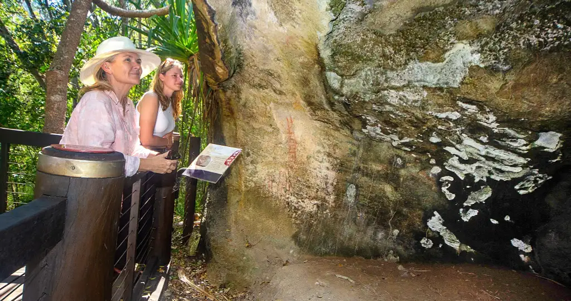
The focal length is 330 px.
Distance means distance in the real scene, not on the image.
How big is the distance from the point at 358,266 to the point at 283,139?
135 centimetres

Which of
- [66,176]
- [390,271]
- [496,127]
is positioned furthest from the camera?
[390,271]

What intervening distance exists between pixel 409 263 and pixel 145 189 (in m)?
2.35

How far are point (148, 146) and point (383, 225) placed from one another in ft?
7.24

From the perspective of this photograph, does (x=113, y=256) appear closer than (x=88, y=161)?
No

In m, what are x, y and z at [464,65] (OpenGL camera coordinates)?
(1.22, 0.58, -2.28)

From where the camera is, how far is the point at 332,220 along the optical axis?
321cm

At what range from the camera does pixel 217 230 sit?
11.4ft

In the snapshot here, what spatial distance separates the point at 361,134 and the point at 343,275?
4.07 ft

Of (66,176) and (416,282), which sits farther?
(416,282)

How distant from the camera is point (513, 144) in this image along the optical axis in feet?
8.17

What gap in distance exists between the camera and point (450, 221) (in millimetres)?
2961

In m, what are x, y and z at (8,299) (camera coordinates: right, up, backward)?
(-1.70, -0.91, -2.05)

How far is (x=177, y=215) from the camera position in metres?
5.49

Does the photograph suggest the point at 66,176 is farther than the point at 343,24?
No

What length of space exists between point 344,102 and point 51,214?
2.23 metres

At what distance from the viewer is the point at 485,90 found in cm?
228

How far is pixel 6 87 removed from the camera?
6.36 m

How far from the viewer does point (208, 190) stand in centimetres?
362

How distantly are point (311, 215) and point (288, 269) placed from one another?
0.55m

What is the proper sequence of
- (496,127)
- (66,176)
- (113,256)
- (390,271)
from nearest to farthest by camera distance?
(66,176), (113,256), (496,127), (390,271)

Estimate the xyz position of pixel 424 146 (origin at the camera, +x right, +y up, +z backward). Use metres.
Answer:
(1.19, 0.03, -2.86)

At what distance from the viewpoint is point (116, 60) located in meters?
2.37
